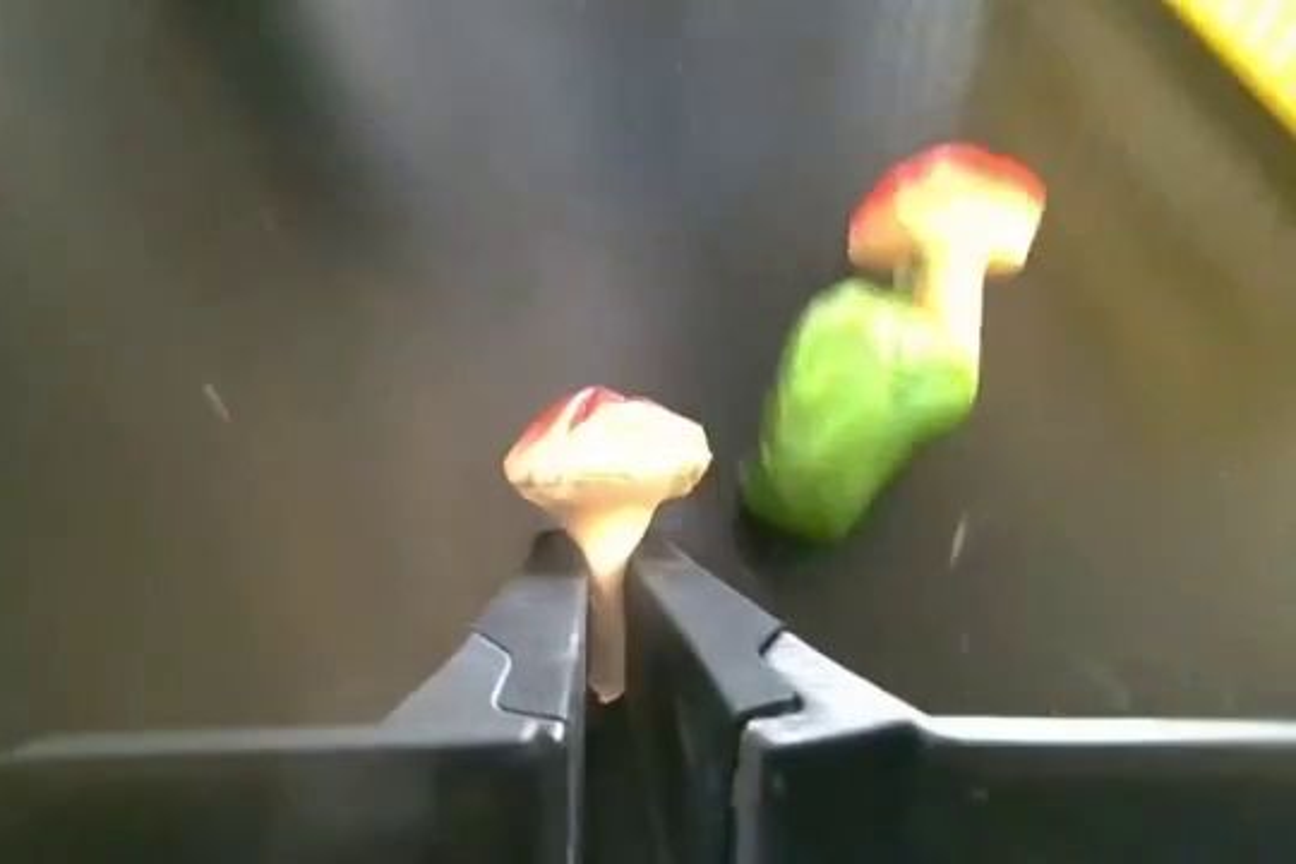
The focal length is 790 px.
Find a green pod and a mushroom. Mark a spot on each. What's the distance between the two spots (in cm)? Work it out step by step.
Green pod: at (872, 394), depth ~ 11.5 cm
Mushroom: at (610, 454), depth ~ 10.4 cm
Gap in the image plane ~ 4.0 cm
Depth gap = 11.5 - 10.4 = 1.1 cm
Total distance = sqrt(gap in the image plane**2 + depth gap**2) = sqrt(4.0**2 + 1.1**2) = 4.1 cm
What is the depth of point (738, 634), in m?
0.074
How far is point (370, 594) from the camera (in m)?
0.132
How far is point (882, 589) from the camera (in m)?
0.125
